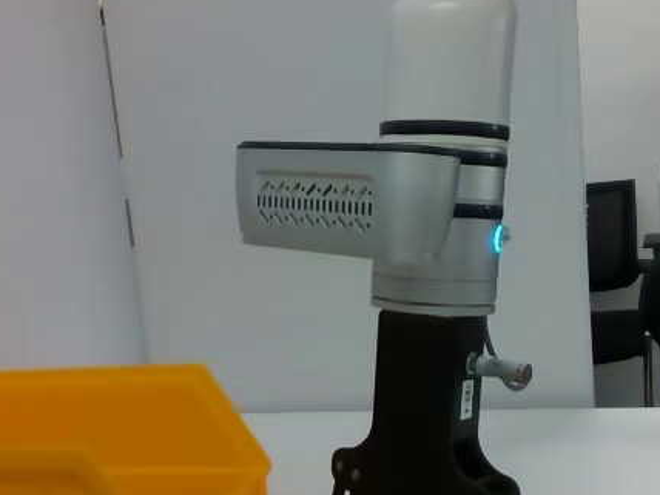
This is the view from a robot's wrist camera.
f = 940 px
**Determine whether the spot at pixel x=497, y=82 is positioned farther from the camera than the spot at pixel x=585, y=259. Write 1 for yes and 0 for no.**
0

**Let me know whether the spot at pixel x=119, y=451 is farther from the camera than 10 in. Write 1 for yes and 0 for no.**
1

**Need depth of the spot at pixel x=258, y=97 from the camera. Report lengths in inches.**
30.7

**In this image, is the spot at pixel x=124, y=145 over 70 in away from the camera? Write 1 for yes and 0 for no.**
0

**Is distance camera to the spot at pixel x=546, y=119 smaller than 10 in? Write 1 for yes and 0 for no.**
0

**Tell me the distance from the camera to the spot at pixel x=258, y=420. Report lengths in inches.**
31.4

